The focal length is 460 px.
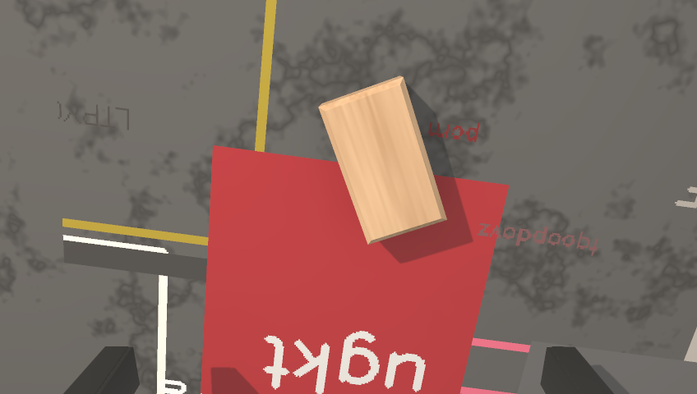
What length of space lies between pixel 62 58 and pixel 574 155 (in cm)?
13.6

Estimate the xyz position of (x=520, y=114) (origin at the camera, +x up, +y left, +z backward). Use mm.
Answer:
(21, -45, -120)

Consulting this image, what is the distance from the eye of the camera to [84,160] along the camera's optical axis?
127 mm

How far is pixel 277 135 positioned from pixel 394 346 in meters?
0.072

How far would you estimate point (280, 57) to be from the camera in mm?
118

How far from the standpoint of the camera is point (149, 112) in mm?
123

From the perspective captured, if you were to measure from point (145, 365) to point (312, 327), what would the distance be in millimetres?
54

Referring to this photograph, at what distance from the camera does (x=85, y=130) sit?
0.124 metres

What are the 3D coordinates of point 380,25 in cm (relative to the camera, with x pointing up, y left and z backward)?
(4.3, -0.8, -11.5)

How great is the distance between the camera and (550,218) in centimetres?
12.8

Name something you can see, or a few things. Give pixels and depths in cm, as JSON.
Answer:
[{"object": "block", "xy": [383, 160], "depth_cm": 11.2}]

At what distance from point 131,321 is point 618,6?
0.519ft

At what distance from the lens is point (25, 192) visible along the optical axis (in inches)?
5.11

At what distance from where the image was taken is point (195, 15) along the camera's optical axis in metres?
0.116

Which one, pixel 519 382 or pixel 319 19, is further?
pixel 519 382

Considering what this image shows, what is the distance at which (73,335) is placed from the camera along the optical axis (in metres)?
0.142

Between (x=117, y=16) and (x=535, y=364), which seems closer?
(x=117, y=16)

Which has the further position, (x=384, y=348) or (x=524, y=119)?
(x=384, y=348)
